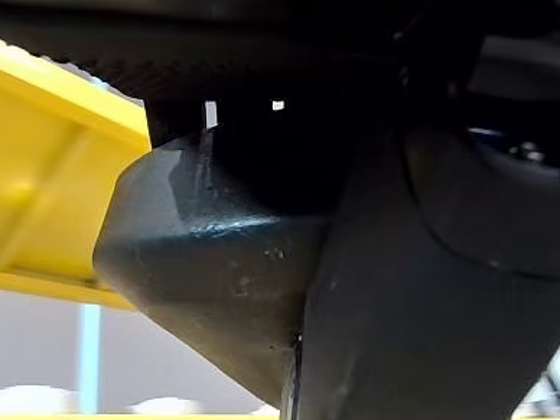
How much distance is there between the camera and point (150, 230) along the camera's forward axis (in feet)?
0.261

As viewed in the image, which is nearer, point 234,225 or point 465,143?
point 465,143

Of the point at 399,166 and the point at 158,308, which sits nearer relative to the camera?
the point at 399,166

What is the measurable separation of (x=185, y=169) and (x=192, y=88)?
0.056ft

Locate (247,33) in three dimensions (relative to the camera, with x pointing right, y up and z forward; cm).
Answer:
(-0.4, 2.3, 5.6)

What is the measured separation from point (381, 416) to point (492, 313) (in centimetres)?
2.9

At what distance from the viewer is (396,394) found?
0.075 metres

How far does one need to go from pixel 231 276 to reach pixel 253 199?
0.61 inches

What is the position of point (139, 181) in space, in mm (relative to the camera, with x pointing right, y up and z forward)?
(-28, 6, 85)

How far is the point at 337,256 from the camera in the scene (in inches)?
2.83

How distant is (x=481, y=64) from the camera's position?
0.053 m

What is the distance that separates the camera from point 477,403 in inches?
2.86

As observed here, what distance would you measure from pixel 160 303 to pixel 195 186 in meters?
0.025

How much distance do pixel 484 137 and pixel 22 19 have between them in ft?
0.203

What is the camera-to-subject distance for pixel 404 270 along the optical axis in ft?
0.209

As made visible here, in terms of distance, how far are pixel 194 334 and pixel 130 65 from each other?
0.058 meters

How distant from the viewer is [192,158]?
0.083 metres

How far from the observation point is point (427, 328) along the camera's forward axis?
0.220ft

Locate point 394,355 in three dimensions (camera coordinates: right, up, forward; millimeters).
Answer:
(18, -23, 71)

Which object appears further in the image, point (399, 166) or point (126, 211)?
point (126, 211)

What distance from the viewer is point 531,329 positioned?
6.3 centimetres
